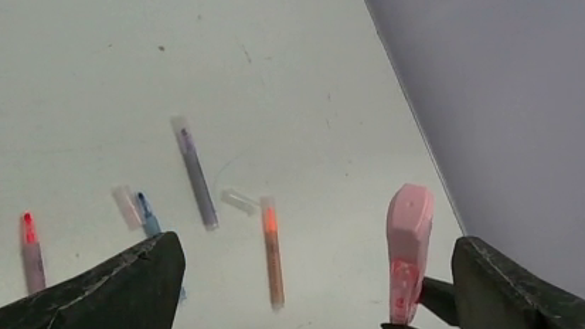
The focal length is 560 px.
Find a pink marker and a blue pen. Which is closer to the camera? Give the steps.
Pink marker: at (410, 217), depth ≈ 19.2 cm
Blue pen: at (145, 210), depth ≈ 50.8 cm
Depths: 19.2 < 50.8
Closer: pink marker
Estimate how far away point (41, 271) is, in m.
0.429
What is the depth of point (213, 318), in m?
0.521
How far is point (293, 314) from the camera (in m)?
0.583
